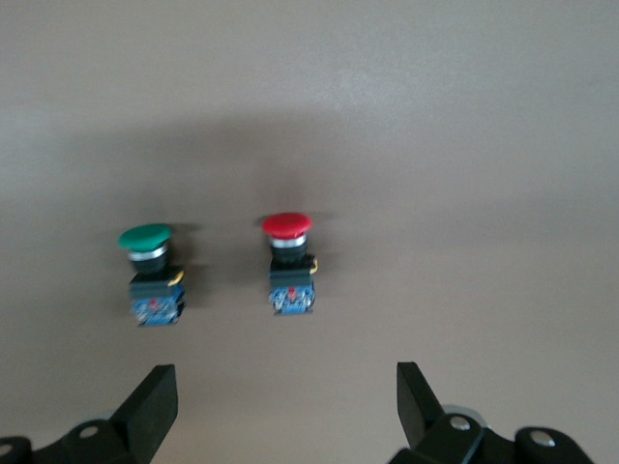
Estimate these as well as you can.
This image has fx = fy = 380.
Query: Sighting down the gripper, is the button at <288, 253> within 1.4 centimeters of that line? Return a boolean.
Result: false
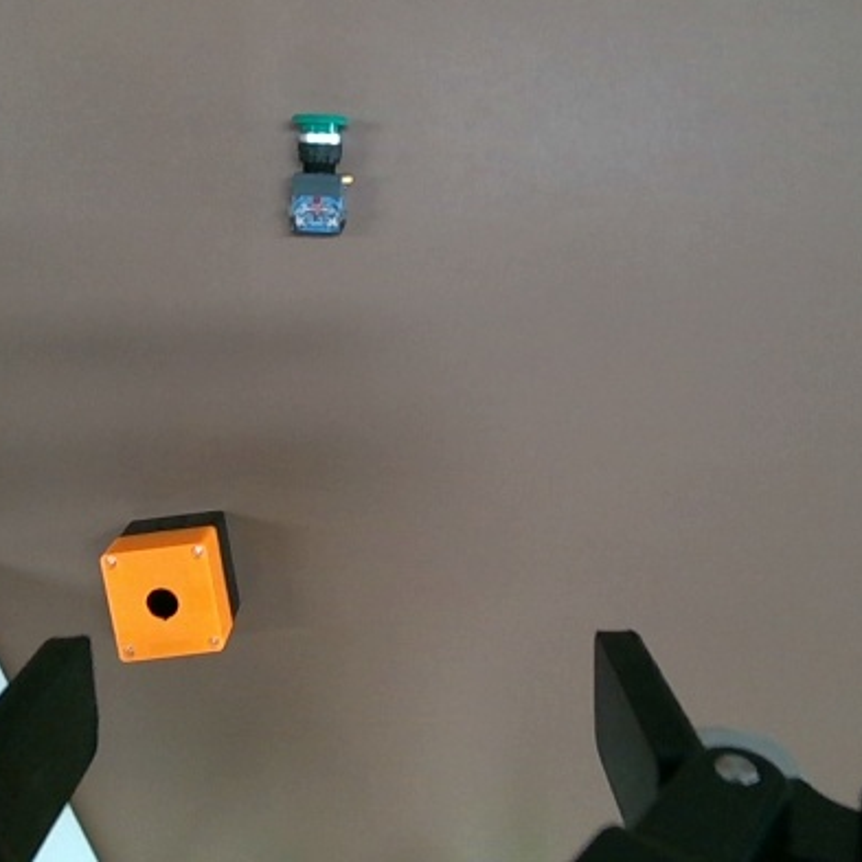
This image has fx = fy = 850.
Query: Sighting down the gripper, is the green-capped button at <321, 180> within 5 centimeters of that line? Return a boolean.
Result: false
